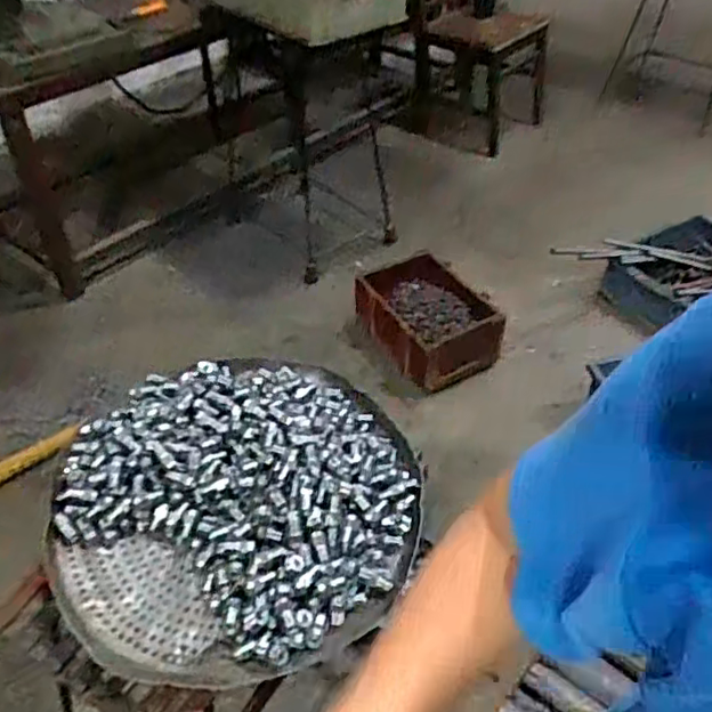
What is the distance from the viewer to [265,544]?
0.671 metres

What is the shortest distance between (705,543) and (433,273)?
172.0cm

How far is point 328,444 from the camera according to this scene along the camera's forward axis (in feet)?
2.455

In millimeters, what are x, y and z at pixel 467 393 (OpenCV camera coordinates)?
(281, 94, 1761)

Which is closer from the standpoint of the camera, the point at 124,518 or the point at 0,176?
the point at 124,518

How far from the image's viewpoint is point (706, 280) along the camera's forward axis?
205.4 cm

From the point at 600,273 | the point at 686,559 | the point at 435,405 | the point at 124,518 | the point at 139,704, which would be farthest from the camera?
the point at 600,273

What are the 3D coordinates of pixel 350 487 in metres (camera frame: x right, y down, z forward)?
(-0.005, 0.132, 0.699)

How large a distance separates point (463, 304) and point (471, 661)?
1508 mm

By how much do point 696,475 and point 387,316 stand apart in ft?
5.248

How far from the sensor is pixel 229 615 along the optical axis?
643 millimetres

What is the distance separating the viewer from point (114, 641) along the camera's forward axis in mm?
640

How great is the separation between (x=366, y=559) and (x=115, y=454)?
28.9cm

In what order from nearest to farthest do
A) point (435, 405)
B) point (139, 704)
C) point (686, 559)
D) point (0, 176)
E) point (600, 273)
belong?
point (686, 559)
point (139, 704)
point (435, 405)
point (600, 273)
point (0, 176)

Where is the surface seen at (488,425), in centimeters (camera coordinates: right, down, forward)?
(32.7, 17.0, 171.7)

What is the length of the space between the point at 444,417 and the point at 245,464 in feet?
3.353

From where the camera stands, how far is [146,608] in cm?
67.2

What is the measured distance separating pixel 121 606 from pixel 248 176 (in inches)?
77.15

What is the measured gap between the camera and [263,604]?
0.637 meters

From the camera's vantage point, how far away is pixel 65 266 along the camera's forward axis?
2.029 m

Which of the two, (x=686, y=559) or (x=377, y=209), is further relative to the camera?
(x=377, y=209)

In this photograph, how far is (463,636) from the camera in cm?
37.7
